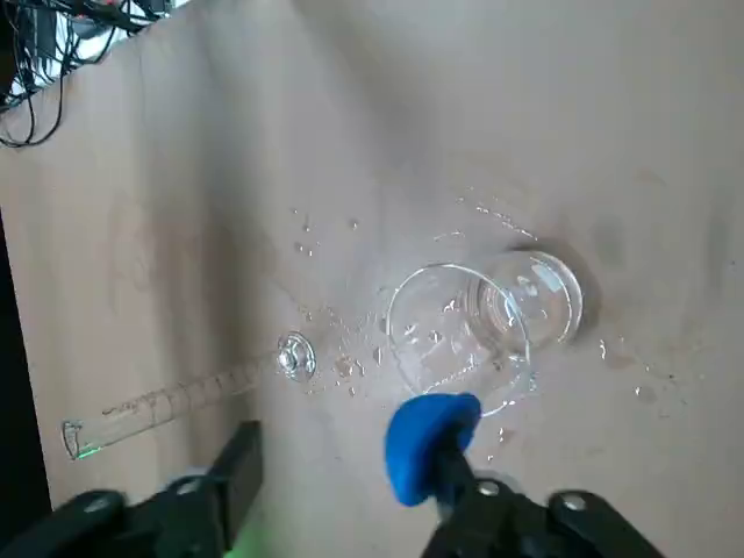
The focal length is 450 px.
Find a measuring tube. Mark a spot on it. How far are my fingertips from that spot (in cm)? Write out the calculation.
Where the fingertips would meet: pixel (348, 438), depth ≈ 15.6 cm
Measuring tube: pixel (117, 427), depth ≈ 36.5 cm
Forward = object depth - fingertip depth = 36.5 - 15.6 = 20.9 cm
Right of the fingertips ≈ -20.0 cm
Down from the fingertips ≈ 6.5 cm
Straight-line distance = √(forward² + right² + down²) = √(20.9² + (-20.0)² + 6.5²) = 29.6 cm
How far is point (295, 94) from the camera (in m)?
0.467
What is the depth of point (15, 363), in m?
1.256
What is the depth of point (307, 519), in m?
0.563
